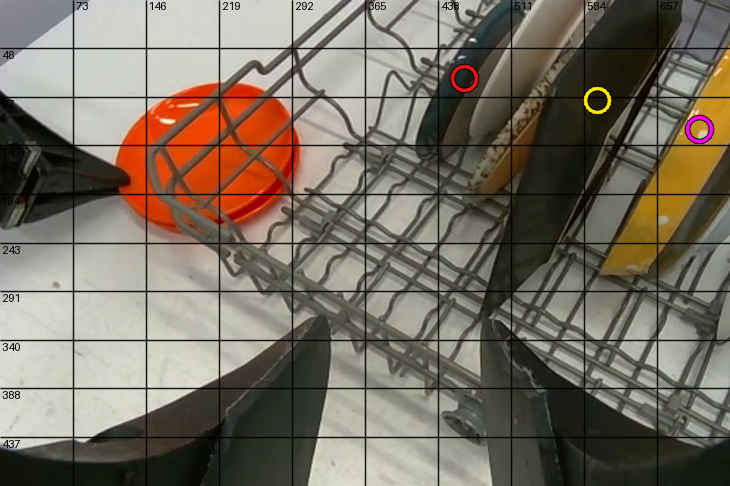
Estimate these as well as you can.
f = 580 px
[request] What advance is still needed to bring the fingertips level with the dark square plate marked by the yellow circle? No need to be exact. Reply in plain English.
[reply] 15 centimeters forward.
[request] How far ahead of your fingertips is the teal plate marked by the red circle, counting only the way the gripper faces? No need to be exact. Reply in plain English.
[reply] About 27 centimeters along the axis.
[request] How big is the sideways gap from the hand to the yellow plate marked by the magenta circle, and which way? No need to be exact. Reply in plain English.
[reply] Probably 15 centimeters to the right.
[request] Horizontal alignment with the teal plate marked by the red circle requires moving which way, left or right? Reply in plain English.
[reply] The answer is right.
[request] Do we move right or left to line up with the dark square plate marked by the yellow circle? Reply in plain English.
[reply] I'm going with right.
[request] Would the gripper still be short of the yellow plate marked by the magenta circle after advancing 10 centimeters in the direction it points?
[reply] yes
